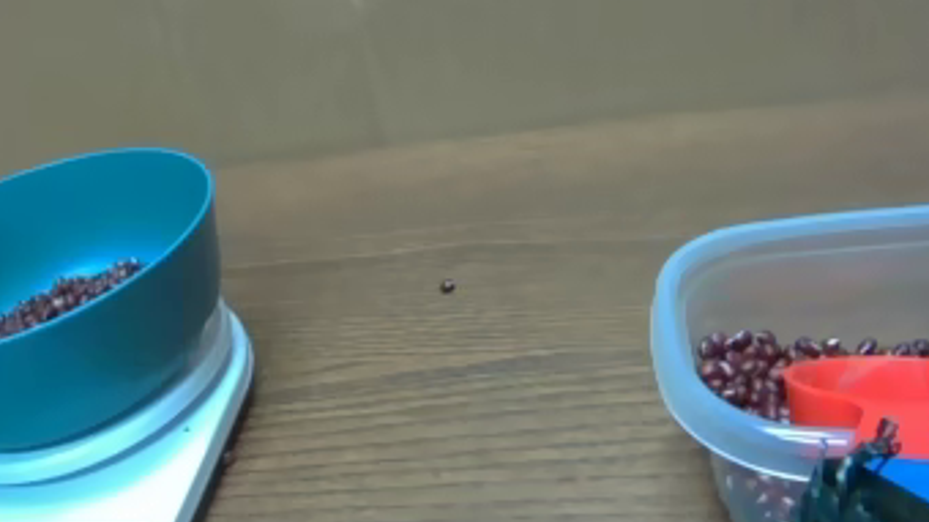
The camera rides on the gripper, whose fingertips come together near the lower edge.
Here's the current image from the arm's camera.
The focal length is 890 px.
The straight-line distance between the gripper tips and the bowl at (39,332) is 245 millimeters.
